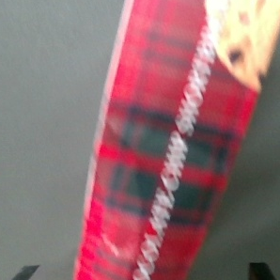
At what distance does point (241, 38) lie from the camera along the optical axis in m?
0.10

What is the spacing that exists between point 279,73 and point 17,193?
146mm

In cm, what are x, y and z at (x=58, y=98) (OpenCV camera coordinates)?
(-3.9, -2.0, 18.2)

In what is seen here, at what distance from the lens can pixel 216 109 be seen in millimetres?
105

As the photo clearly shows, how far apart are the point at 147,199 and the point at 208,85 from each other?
3.9 centimetres

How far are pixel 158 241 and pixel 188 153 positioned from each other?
0.101 feet

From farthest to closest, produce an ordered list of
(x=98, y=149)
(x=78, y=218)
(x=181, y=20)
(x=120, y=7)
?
(x=78, y=218), (x=120, y=7), (x=98, y=149), (x=181, y=20)

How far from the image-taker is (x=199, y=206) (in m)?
0.12

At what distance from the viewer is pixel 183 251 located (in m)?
0.12

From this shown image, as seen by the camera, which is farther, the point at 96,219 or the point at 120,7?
the point at 120,7

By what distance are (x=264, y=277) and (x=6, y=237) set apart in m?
0.14

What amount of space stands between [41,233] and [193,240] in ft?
0.34

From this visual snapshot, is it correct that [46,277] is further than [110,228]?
Yes

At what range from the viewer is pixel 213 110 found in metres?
0.10

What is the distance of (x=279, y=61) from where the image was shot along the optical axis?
17.4 centimetres

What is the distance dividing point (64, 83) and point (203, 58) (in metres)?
0.10

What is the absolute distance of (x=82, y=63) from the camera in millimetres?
178

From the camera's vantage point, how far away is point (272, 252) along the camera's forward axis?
19.1 cm

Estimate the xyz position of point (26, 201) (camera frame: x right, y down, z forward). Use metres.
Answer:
(-0.058, 0.032, 0.193)

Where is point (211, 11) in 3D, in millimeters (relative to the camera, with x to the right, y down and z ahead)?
(19, -35, 98)

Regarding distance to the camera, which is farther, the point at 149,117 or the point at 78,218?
the point at 78,218

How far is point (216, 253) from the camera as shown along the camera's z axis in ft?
0.64

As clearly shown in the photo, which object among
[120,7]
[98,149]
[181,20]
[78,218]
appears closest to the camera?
[181,20]
